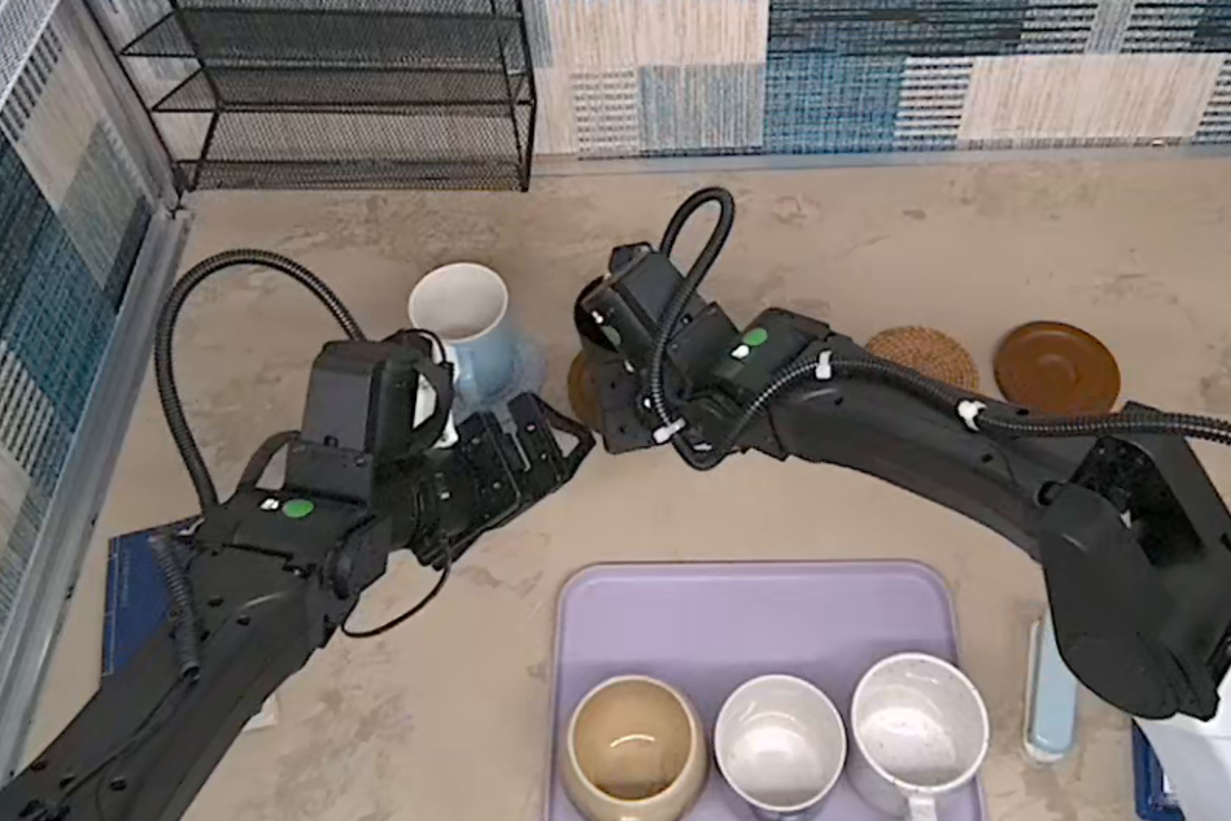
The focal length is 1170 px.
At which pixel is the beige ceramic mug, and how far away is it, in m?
(637, 747), 0.850 m
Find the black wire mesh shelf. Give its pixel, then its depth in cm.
(293, 13), 111.9 cm
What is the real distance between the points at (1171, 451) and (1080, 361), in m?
0.516
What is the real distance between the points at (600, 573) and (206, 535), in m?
0.396
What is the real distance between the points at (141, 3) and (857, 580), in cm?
83.1
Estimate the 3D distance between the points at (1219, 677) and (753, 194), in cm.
71.5
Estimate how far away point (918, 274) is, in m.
1.157
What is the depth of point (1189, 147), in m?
1.275
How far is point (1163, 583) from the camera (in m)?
0.546
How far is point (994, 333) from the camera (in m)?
1.085
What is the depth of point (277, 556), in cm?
57.7
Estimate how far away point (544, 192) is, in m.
1.212
